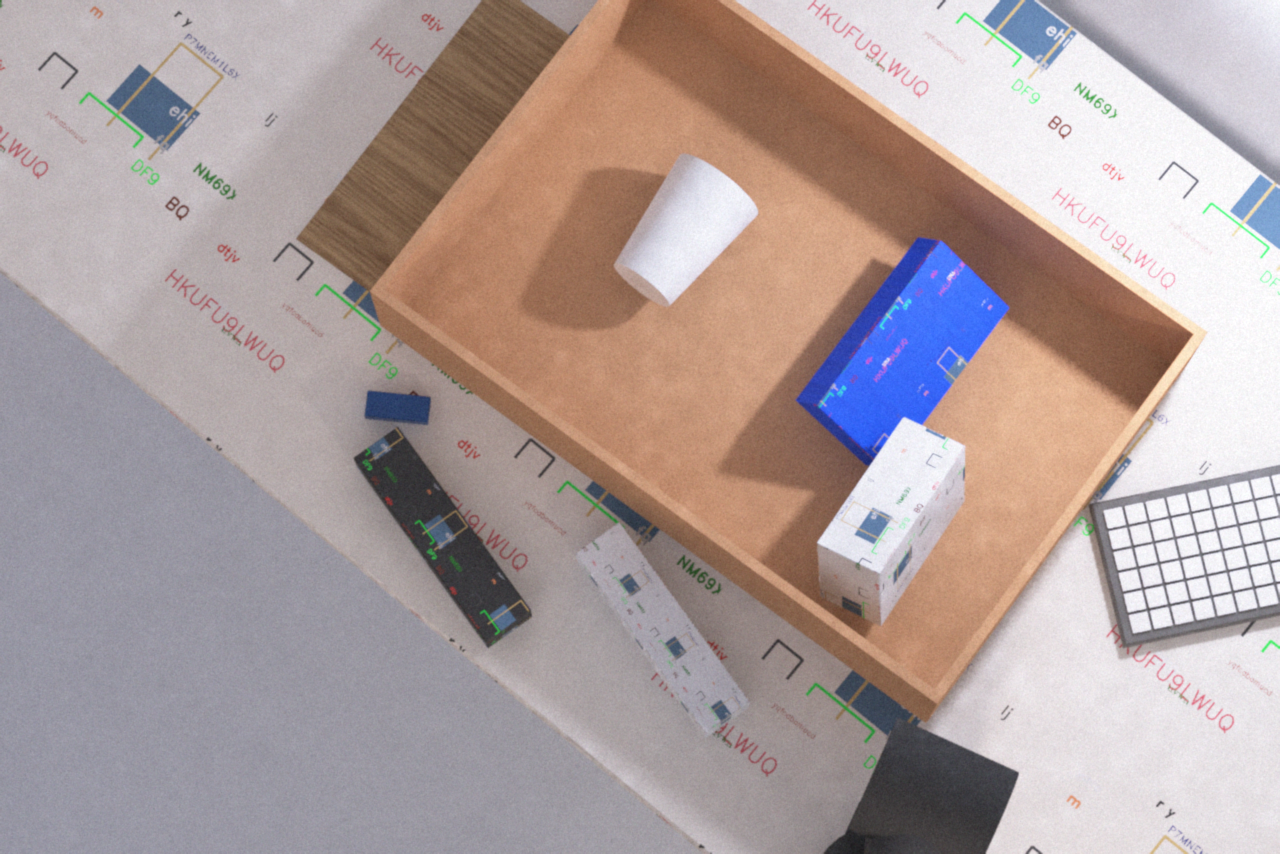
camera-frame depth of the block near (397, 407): 3.07m.
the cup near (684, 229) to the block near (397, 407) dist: 0.30m.
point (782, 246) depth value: 3.11m.
